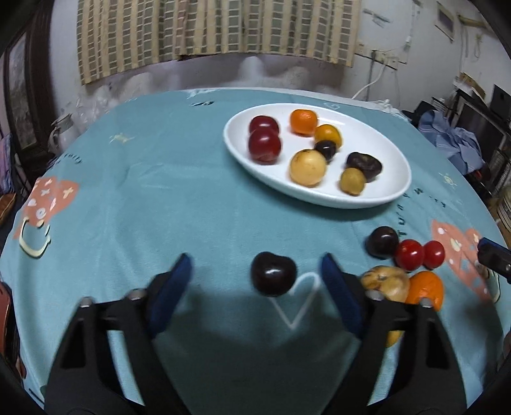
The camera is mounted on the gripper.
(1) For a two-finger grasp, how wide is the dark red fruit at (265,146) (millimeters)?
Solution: 37 mm.
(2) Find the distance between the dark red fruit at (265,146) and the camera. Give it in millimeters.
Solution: 204 mm.
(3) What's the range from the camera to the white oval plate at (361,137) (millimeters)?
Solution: 291 mm.
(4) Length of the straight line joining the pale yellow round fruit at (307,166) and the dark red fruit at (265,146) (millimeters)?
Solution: 52 mm.
